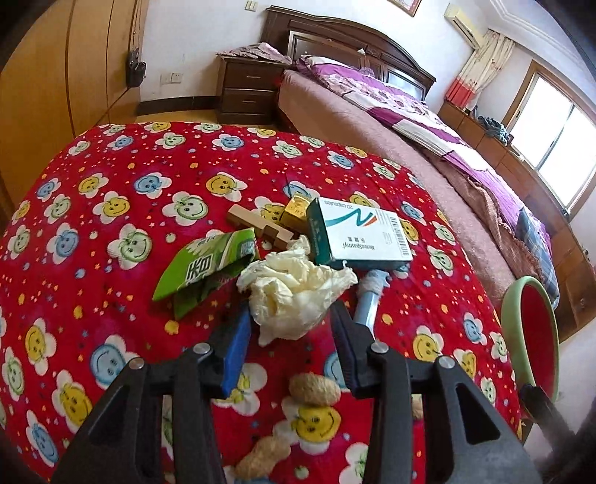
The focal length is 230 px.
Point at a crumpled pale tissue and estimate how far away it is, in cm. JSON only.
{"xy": [294, 293], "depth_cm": 11.3}
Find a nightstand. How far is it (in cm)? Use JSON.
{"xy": [246, 93], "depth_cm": 129.6}
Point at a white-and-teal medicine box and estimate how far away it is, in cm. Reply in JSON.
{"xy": [357, 231], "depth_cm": 15.9}
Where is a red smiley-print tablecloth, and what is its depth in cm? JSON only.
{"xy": [111, 209], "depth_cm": 14.9}
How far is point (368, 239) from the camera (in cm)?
16.0
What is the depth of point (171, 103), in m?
1.359
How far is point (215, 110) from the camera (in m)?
1.484
